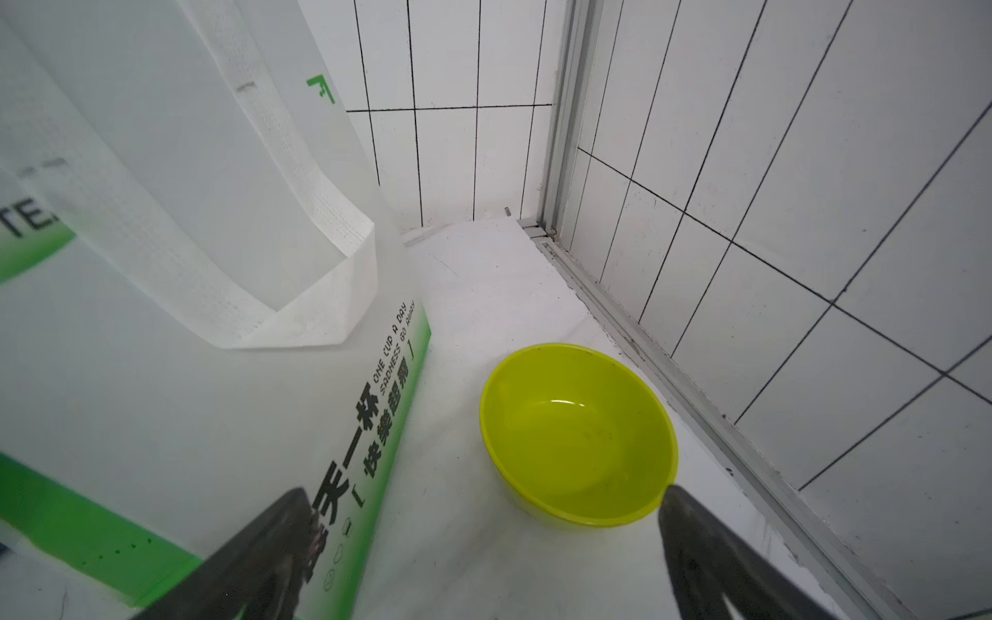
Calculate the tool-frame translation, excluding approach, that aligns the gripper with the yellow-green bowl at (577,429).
2.6 inches to the right, then 3.7 inches down
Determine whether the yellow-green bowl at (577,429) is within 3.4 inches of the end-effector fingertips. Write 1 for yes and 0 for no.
0
